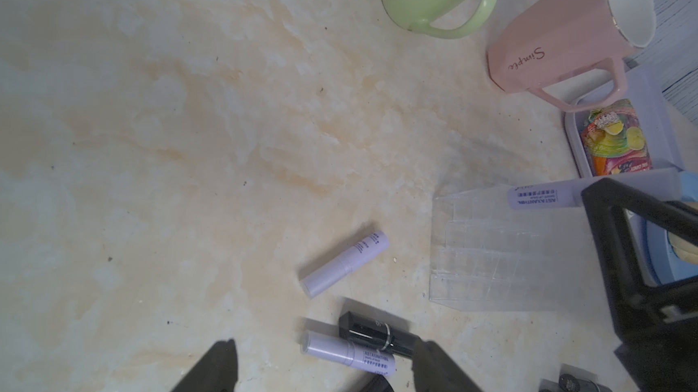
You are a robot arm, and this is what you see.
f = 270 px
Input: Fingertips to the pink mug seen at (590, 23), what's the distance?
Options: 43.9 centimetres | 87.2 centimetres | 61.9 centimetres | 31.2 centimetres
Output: 31.2 centimetres
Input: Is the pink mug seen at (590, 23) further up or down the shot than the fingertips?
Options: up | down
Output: up
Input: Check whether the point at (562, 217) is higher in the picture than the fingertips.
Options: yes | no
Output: yes
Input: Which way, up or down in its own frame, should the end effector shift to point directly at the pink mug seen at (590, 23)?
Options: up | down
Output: up
